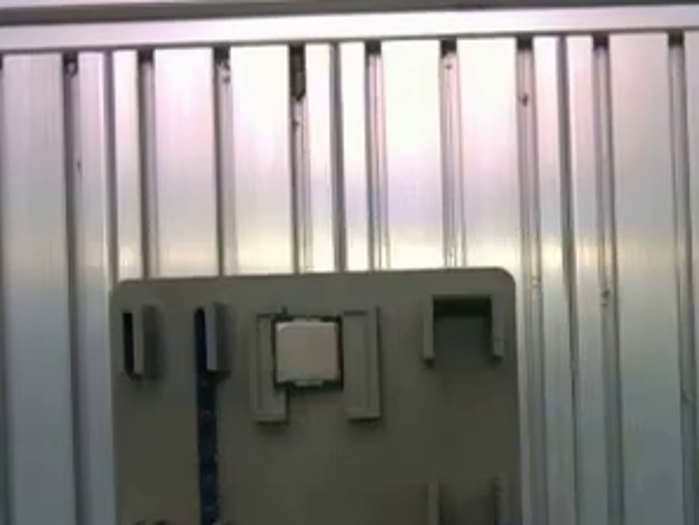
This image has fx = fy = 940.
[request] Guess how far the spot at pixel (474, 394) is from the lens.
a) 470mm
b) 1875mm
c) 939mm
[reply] a)
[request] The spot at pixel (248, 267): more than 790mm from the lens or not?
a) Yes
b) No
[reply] b)
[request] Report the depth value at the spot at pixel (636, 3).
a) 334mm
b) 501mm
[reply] b)
